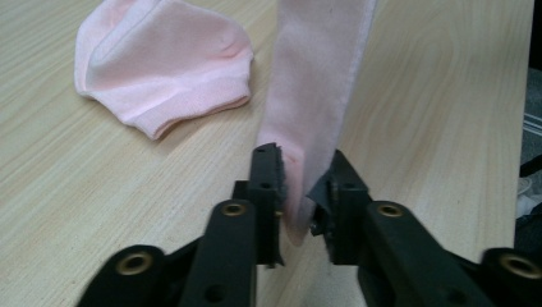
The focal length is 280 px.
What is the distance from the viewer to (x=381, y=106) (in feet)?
0.551

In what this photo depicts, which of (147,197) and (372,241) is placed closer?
(372,241)

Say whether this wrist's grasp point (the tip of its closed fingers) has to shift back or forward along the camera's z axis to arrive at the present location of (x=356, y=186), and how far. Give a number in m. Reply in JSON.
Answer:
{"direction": "back", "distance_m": 0.036}

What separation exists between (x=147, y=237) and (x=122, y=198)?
2.5cm

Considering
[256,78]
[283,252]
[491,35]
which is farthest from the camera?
[491,35]

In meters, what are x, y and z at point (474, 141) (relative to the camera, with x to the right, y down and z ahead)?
(0.114, -0.007, 0.154)

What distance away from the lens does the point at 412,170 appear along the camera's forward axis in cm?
14.3

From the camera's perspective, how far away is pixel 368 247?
0.073m

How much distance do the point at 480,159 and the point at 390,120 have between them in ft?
0.164

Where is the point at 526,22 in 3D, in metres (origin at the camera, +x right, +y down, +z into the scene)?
(0.204, -0.105, 0.222)

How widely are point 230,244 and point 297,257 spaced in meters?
0.066

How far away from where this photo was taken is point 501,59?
19.5 cm

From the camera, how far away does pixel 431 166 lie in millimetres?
145

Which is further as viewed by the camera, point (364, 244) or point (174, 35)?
point (174, 35)

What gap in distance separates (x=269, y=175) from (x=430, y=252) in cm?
4.6

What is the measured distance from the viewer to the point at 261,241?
7.8 cm

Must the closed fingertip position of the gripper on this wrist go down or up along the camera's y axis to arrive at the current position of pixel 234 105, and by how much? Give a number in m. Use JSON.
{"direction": "up", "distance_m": 0.035}

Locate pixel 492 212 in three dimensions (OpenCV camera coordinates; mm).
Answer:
(105, 28, 131)

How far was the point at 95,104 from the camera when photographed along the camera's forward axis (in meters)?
0.167

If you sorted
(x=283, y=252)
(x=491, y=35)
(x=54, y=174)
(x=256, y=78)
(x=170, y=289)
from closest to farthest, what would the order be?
(x=170, y=289)
(x=283, y=252)
(x=54, y=174)
(x=256, y=78)
(x=491, y=35)

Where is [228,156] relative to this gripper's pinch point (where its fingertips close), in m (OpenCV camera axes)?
(-0.032, -0.006, 0.033)

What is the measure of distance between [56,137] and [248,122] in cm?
10.6

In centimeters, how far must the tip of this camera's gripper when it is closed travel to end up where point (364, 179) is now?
4.6

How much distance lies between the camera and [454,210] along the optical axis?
0.430 ft

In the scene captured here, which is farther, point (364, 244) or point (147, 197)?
point (147, 197)

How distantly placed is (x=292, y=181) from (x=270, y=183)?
0.016m

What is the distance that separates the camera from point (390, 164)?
0.145m
